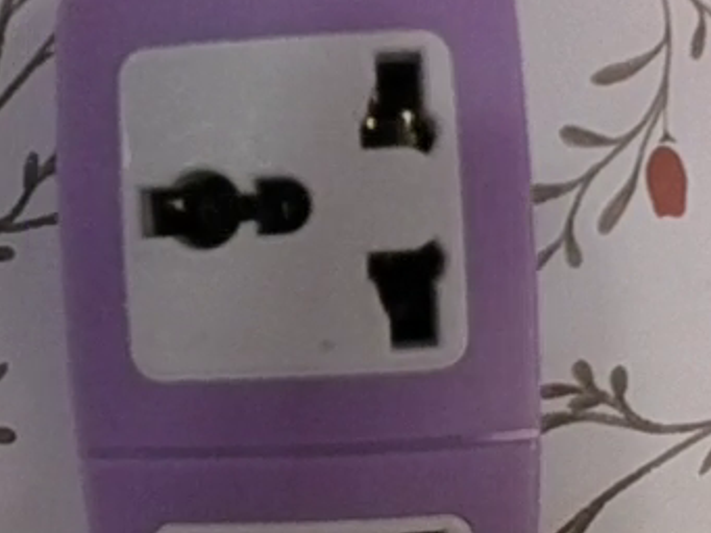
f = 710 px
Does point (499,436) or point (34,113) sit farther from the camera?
point (34,113)
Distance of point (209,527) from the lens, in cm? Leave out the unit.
7
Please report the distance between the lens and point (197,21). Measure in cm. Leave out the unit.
7
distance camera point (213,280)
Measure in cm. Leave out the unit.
7
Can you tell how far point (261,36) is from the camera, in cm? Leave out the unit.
7
